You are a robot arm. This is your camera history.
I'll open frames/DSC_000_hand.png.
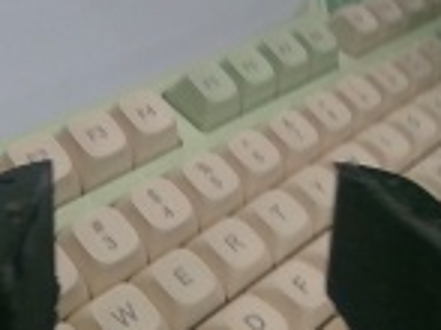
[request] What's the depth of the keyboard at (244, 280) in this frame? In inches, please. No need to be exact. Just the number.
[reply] 6
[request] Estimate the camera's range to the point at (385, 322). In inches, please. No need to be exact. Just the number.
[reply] 4
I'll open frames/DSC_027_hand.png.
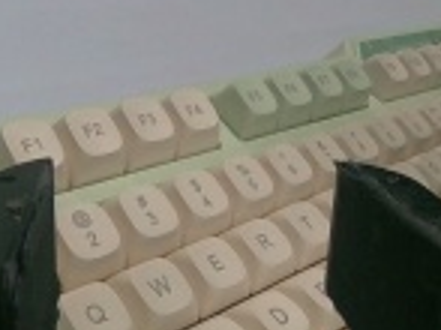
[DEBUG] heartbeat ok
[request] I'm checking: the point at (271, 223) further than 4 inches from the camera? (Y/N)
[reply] Y
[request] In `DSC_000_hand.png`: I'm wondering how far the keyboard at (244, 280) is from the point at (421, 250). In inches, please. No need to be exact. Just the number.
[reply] 3
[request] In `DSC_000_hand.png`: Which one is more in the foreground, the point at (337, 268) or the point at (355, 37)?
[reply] point at (337, 268)
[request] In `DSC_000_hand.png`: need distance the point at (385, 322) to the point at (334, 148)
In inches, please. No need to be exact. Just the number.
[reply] 5
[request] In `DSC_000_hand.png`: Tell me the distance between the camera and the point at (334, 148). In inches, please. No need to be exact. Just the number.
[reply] 8
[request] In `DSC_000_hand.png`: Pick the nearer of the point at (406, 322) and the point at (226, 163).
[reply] point at (406, 322)
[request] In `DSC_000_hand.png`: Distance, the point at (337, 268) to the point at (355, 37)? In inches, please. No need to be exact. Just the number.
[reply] 7
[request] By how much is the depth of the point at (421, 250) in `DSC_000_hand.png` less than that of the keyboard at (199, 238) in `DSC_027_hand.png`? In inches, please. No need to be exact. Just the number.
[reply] 3
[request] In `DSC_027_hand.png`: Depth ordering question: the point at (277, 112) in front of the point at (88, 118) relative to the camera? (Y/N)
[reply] N
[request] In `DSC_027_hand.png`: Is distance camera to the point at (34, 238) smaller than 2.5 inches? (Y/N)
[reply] N
